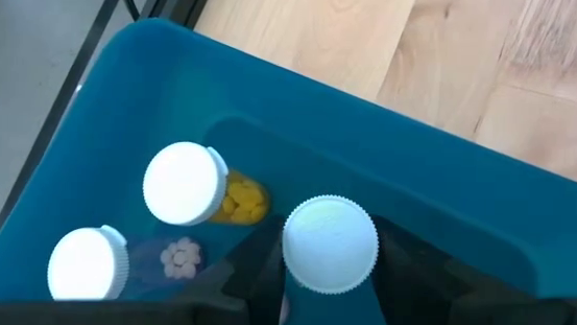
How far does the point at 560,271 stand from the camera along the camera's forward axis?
0.124 meters

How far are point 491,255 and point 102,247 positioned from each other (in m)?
0.144

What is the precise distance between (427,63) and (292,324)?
0.134 metres

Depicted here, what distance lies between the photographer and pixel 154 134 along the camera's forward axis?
0.153 meters

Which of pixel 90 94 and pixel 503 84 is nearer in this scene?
pixel 90 94

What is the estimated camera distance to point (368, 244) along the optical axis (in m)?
0.089

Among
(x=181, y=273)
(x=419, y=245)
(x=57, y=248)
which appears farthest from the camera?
(x=181, y=273)

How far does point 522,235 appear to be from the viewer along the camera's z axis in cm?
13.1

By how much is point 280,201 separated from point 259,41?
0.086 metres

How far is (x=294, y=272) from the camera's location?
91mm

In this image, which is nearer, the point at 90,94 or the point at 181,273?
the point at 90,94

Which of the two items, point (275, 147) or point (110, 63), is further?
point (275, 147)

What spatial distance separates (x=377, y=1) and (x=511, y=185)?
0.120 m

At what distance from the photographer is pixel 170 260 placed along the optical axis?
0.509 feet

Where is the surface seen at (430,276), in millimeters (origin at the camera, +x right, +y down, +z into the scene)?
(28, 22, 65)

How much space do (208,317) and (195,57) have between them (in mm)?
98

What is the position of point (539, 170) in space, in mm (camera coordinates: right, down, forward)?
(58, 2, 76)

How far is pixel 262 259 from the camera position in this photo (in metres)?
0.074

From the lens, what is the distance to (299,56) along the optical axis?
0.570 ft

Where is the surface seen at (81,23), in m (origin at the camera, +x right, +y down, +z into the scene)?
(-0.831, -0.558, 1.386)

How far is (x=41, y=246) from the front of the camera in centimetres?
11.9

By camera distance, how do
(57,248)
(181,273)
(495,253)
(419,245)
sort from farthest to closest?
(181,273) > (495,253) > (57,248) > (419,245)

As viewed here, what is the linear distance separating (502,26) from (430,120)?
0.179 ft
